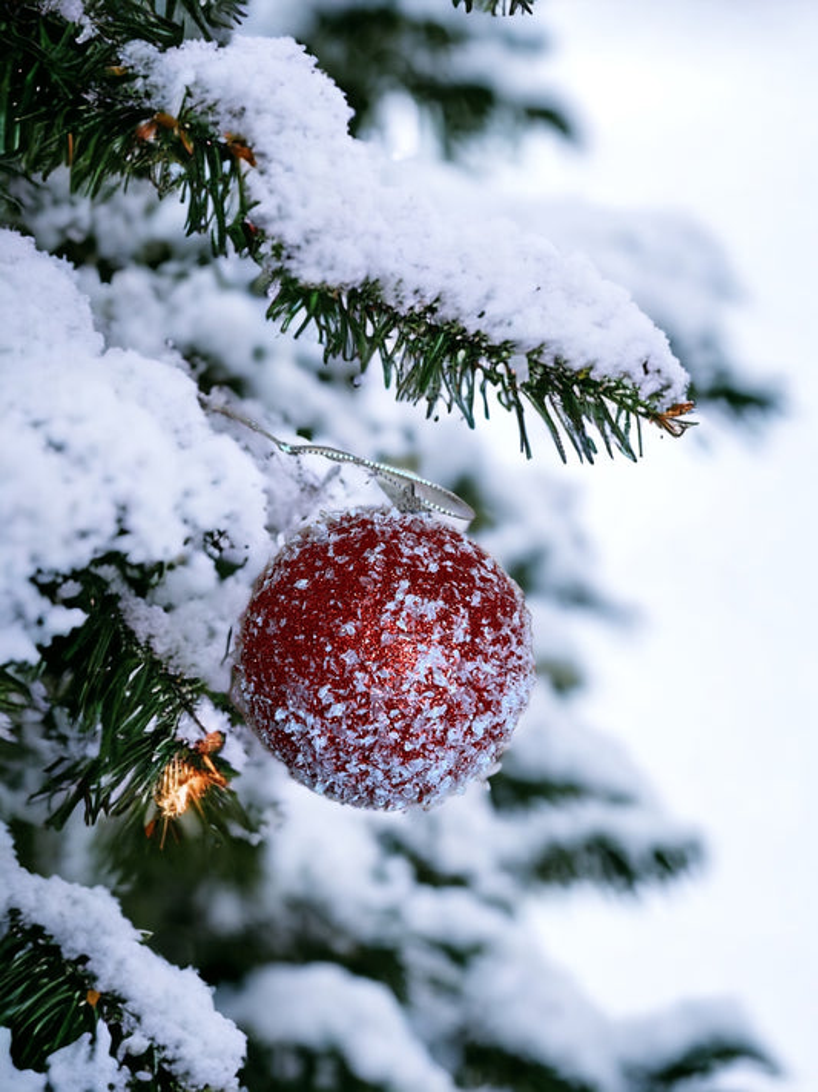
**4 inches of clearance, enough for the glittery red bauble?**
Yep

**I want to know how far the ornament top loop is from the camera. Measure in inches. A rough figure will do. Reply in plain English.**
Around 15 inches.

**Quick check: how far is the glittery red bauble at (384, 658) from the ornament top loop at (385, 475)? Measure in inches. A rough figure will do. Reply in plain English.**
Looks like 2 inches.

